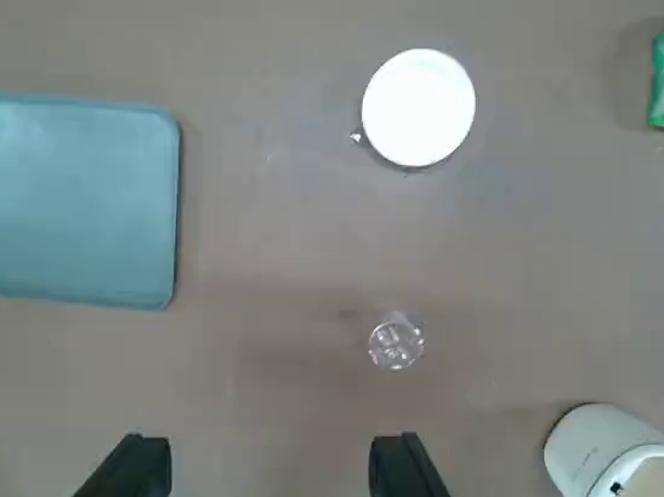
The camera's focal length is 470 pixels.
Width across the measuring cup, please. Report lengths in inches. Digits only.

2.7

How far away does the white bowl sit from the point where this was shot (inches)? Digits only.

21.0

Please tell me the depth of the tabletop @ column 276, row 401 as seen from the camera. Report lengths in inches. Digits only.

24.8

